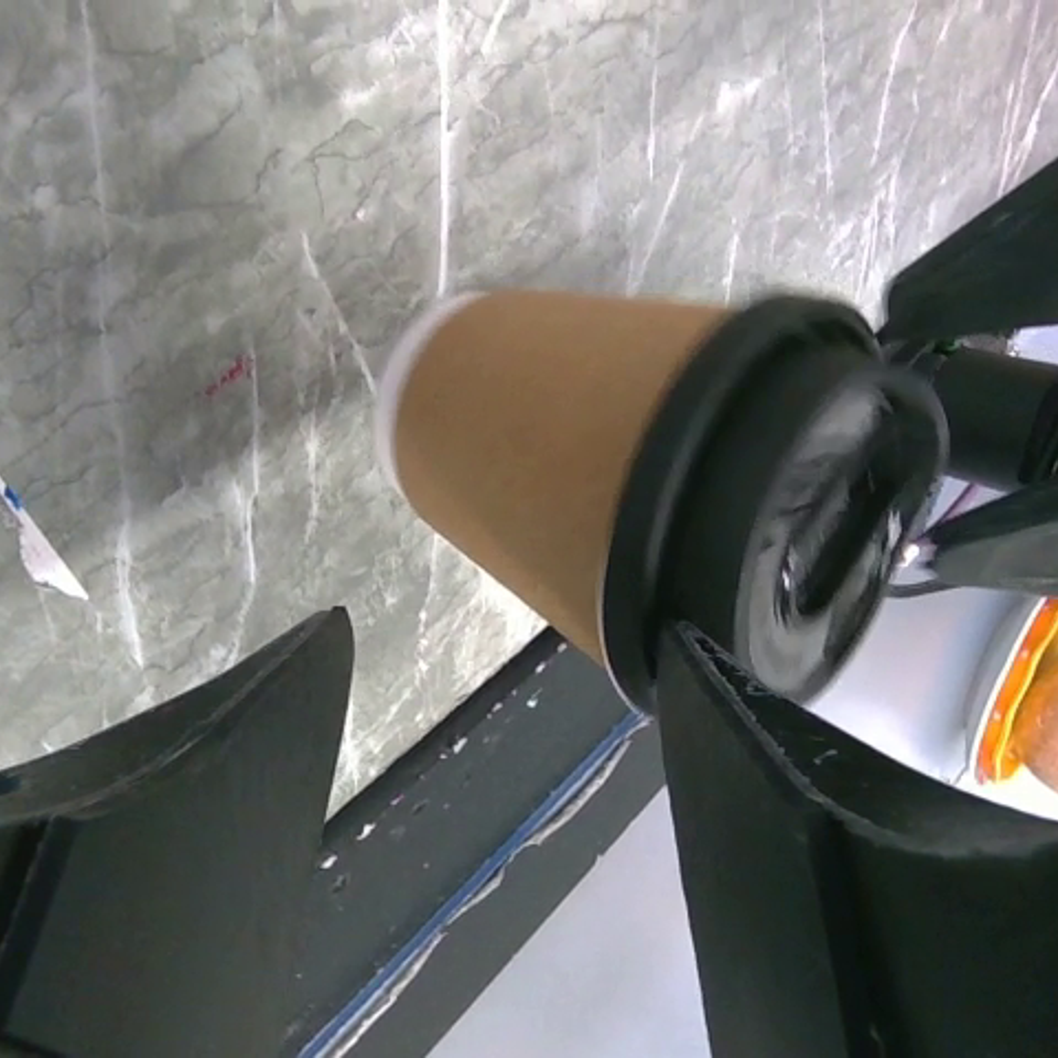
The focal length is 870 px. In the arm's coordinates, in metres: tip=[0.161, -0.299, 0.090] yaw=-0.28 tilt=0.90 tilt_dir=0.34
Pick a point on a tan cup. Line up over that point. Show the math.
Tan cup: pixel (521, 397)
Going straight down, the gripper lands at: (265, 513)
Error right in the image ~ 0.027 m
Error up in the image ~ 0.034 m
Image right, in the arm's axes = (cos(yaw), sin(yaw)) = (cos(-0.28), sin(-0.28)) = (0.961, -0.276)
Image up, in the arm's axes = (-sin(yaw), cos(yaw)) = (0.276, 0.961)
Move = error right * image right + error up * image up = 0.027 * (0.961, -0.276) + 0.034 * (0.276, 0.961) = (0.035, 0.025) m
Target = tip + move = (0.161, -0.299) + (0.035, 0.025) = (0.196, -0.274) m
Distance to move = sqrt(0.035**2 + 0.025**2) = 0.043 m
Already lined up (within 0.02 m)? 0.043 >= 0.02, so no
